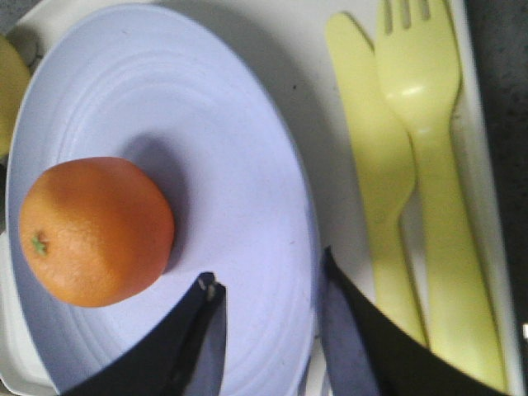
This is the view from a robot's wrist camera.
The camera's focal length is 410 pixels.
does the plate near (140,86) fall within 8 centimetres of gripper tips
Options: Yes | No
No
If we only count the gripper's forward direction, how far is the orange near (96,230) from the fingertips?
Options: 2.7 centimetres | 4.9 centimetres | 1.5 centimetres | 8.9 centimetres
4.9 centimetres
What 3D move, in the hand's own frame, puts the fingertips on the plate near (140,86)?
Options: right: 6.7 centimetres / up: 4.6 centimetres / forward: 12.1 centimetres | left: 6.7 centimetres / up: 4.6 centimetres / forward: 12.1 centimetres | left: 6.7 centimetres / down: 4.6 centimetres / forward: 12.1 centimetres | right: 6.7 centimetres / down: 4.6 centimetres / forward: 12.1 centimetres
left: 6.7 centimetres / up: 4.6 centimetres / forward: 12.1 centimetres
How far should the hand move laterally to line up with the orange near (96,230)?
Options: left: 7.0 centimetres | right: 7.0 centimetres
left: 7.0 centimetres
